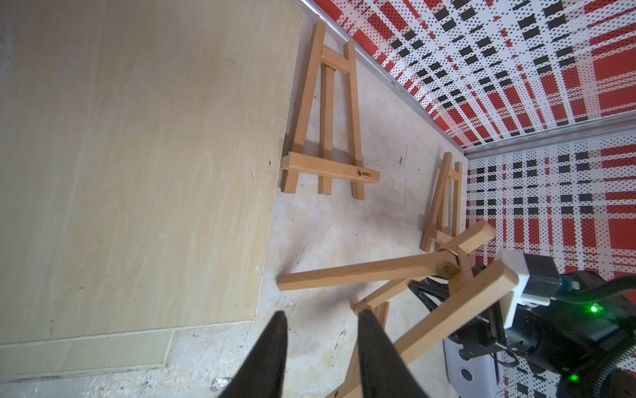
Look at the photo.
For pointing at the pale wooden board at (135, 351), the required shift in the wrist image is down.
With respect to the fingers, the pale wooden board at (135, 351) is located on the left.
Along where the gripper points, the separation between its tips and the pale wooden board at (135, 351) is 7.3 cm.
